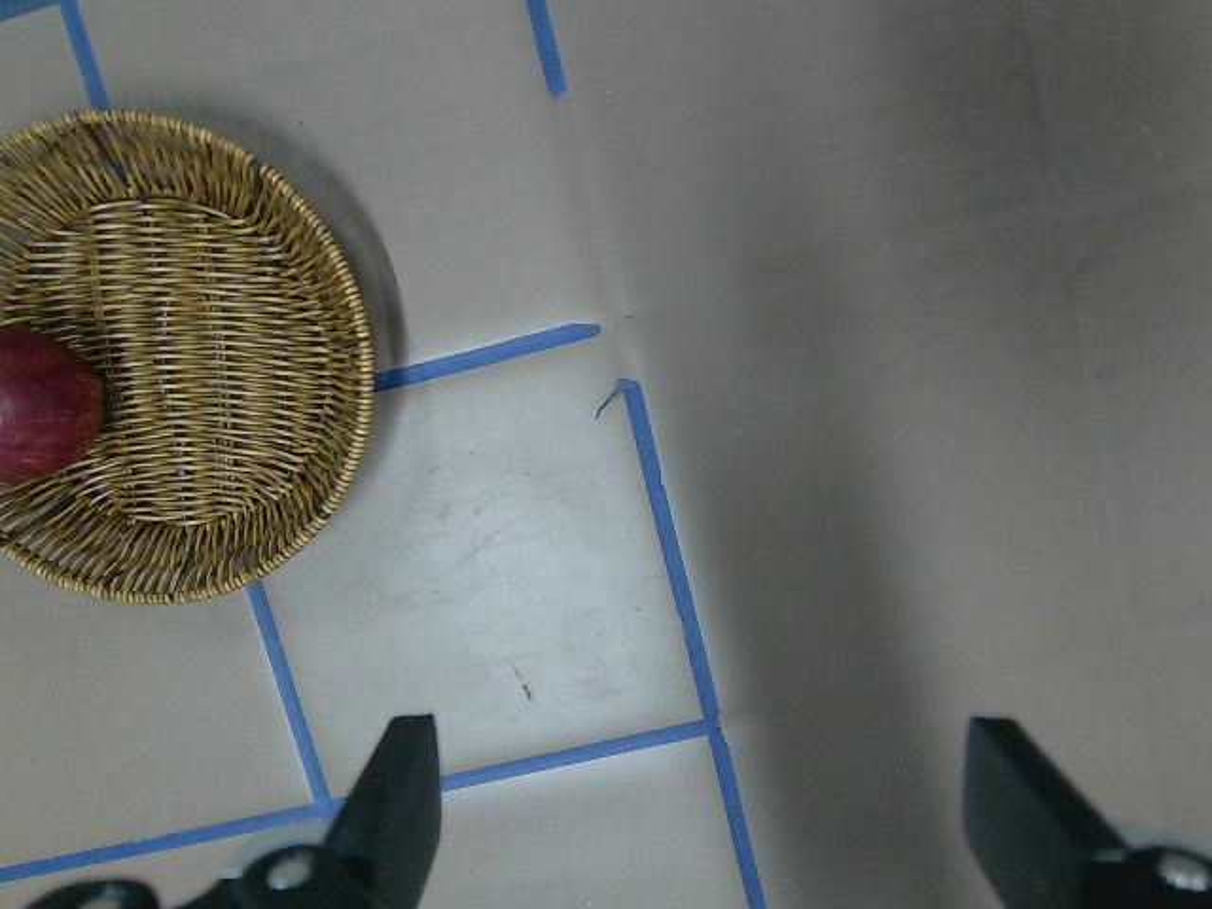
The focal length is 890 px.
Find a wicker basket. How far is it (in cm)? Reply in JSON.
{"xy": [161, 250], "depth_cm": 46.9}
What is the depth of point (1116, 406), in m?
0.469
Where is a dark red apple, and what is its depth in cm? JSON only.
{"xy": [52, 396], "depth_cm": 43.6}
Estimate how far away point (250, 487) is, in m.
0.489
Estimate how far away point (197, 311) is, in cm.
47.4
